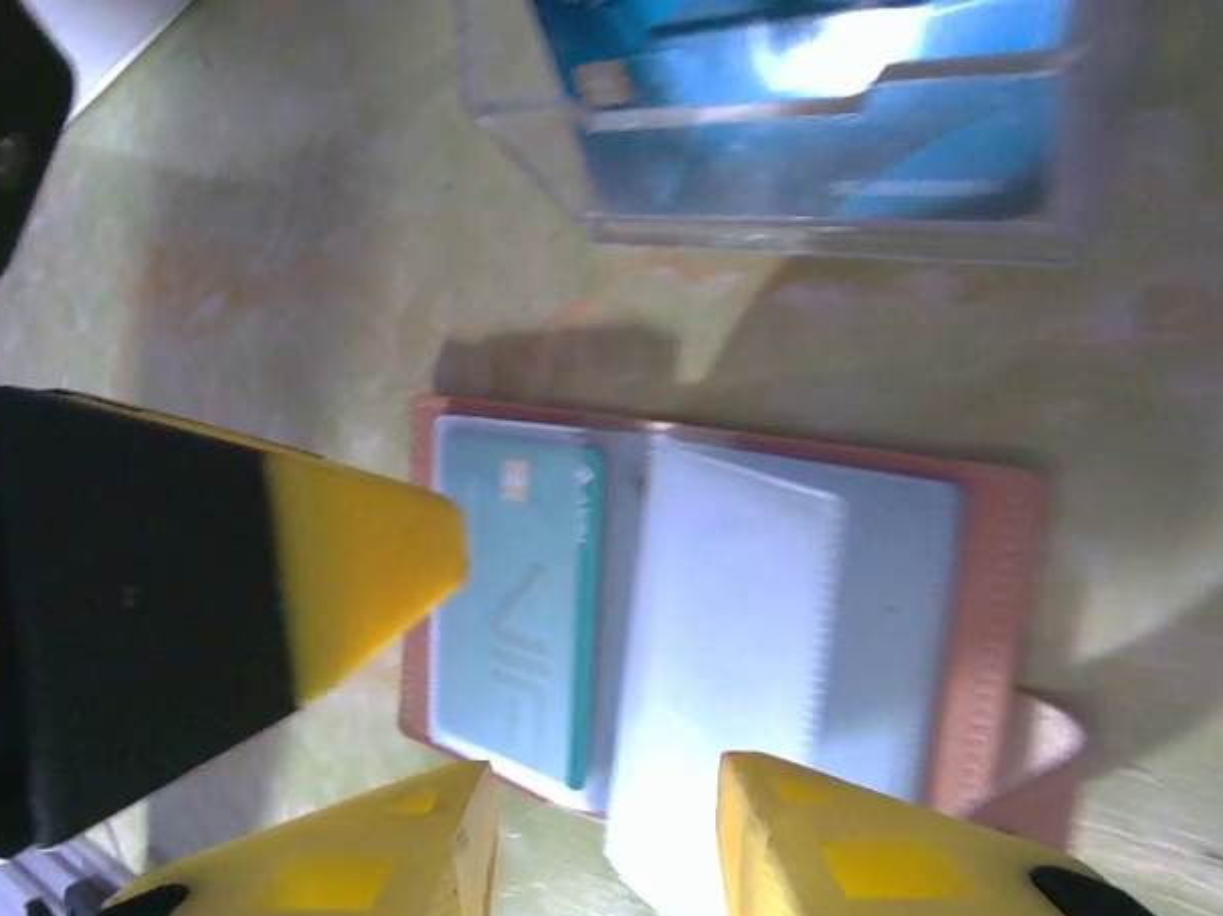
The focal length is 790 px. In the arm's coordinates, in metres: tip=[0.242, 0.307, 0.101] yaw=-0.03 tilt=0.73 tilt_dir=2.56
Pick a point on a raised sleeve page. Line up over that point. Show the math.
Raised sleeve page: pixel (718, 670)
Going straight down, the gripper lands at: (790, 678)
Error right in the image ≈ -0.017 m
Error up in the image ≈ -0.003 m
Image right, in the arm's axes = (cos(yaw), sin(yaw)) = (cos(-0.03), sin(-0.03)) = (1.000, -0.030)
Image up, in the arm's axes = (-sin(yaw), cos(yaw)) = (0.030, 1.000)
Move = error right × image right + error up × image up = -0.017 × (1.000, -0.030) + (-0.003) × (0.030, 1.000) = (-0.017, -0.002) m
Goal = tip + move = (0.242, 0.307) + (-0.017, -0.002) = (0.225, 0.305) m
Distance to move = √((-0.017)² + (-0.002)²) = 0.017 m
Lined up before moving (within 0.02 m)? 0.017 < 0.02, so yes
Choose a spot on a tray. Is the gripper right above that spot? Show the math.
Tray: pixel (829, 142)
Going straight down, the gripper lands at: (790, 678)
Error right in the image ≈ 0.002 m
Error up in the image ≈ 0.091 m
Image right, in the arm's axes = (cos(yaw), sin(yaw)) = (cos(-0.03), sin(-0.03)) = (1.000, -0.030)
Image up, in the arm's axes = (-sin(yaw), cos(yaw)) = (0.030, 1.000)
Move = error right × image right + error up × image up = 0.002 × (1.000, -0.030) + 0.091 × (0.030, 1.000) = (0.005, 0.091) m
Goal = tip + move = (0.242, 0.307) + (0.005, 0.091) = (0.247, 0.398) m
Distance to move = √(0.005² + 0.091²) = 0.091 m
Lined up (within 0.02 m)? 0.091 ≥ 0.02, so no
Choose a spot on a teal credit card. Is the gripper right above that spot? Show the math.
Teal credit card: pixel (510, 603)
Going straight down, the gripper lands at: (790, 678)
Error right in the image ≈ -0.087 m
Error up in the image ≈ -0.002 m
Image right, in the arm's axes = (cos(yaw), sin(yaw)) = (cos(-0.03), sin(-0.03)) = (1.000, -0.030)
Image up, in the arm's axes = (-sin(yaw), cos(yaw)) = (0.030, 1.000)
Move = error right × image right + error up × image up = -0.087 × (1.000, -0.030) + (-0.002) × (0.030, 1.000) = (-0.087, 0.001) m
Goal = tip + move = (0.242, 0.307) + (-0.087, 0.001) = (0.155, 0.308) m
Distance to move = √((-0.087)² + 0.001²) = 0.087 m
Lined up (within 0.02 m)? 0.087 ≥ 0.02, so no
